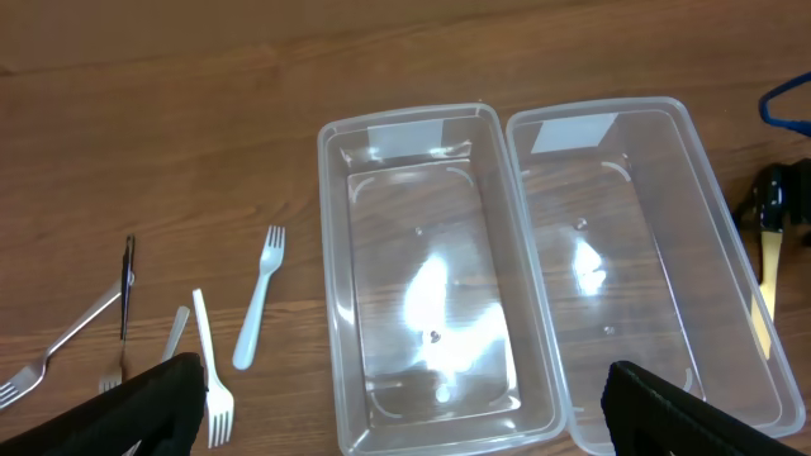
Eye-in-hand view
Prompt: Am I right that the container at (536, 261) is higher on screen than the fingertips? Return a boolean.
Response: true

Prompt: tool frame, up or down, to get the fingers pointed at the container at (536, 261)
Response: down

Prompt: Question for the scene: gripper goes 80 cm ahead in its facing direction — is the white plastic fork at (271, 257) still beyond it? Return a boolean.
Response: false

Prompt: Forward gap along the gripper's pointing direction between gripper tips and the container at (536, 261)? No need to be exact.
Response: around 25 cm

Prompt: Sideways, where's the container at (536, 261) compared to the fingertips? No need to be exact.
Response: 12 cm to the right

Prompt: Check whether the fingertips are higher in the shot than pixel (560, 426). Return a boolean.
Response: true

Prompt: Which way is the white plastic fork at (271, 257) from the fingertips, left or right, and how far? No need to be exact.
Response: 16 cm to the left

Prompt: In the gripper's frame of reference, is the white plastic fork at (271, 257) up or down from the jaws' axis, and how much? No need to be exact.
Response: 17 cm down

